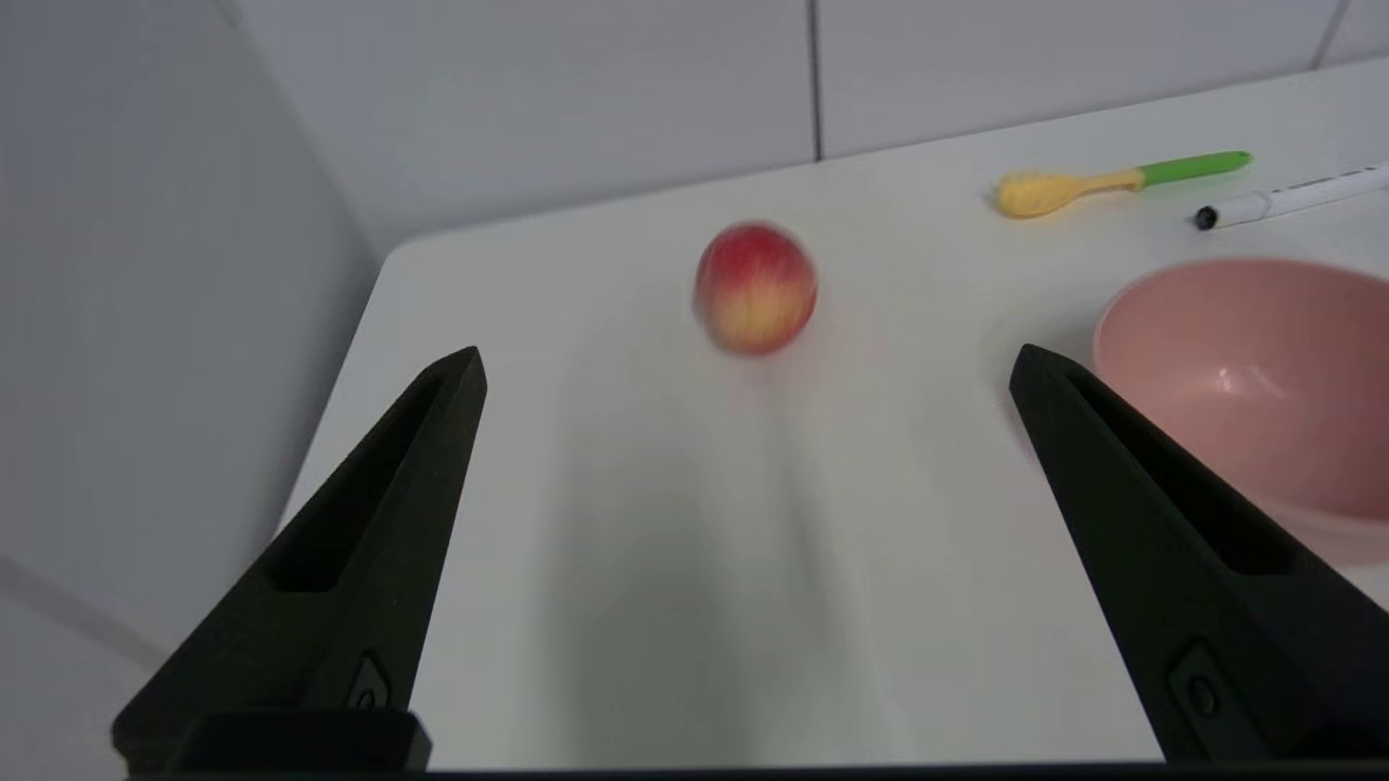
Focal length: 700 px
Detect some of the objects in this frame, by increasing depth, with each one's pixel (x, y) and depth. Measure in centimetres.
- pink bowl: [1273, 373], 33.1 cm
- red apple: [756, 289], 38.6 cm
- white marker pen: [1253, 206], 43.8 cm
- yellow green brush: [1021, 194], 47.9 cm

